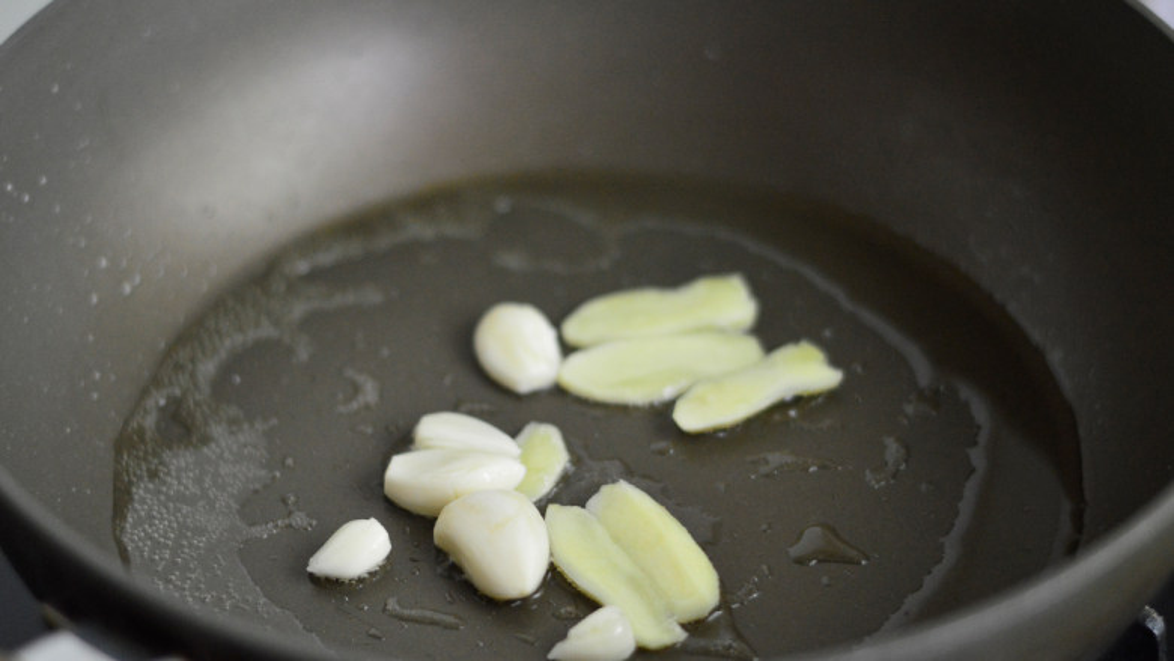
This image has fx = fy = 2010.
camera range to the pale yellow ginger slice at 655,366 (meters) = 0.402
camera proximity the spot at 447,142 vs the spot at 270,463 = spot at 270,463
spatial distance the pale yellow ginger slice at 655,366 to the spot at 447,142 (meters) = 0.082
depth to the spot at 580,136 (meters) = 0.453
the spot at 885,362 camera range (meters) = 0.407
dist the spot at 885,362 to the spot at 270,463 (meters) = 0.125
